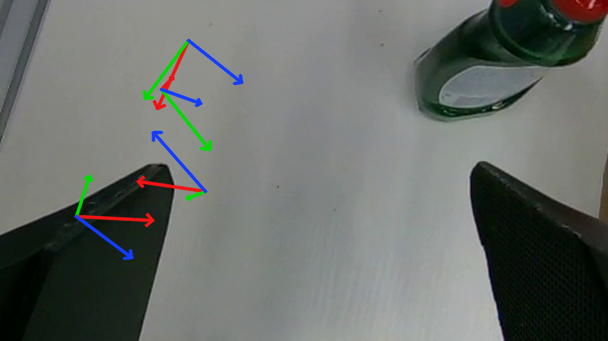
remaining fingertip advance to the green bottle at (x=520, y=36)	10.6 cm
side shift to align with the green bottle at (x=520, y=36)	right by 9.7 cm
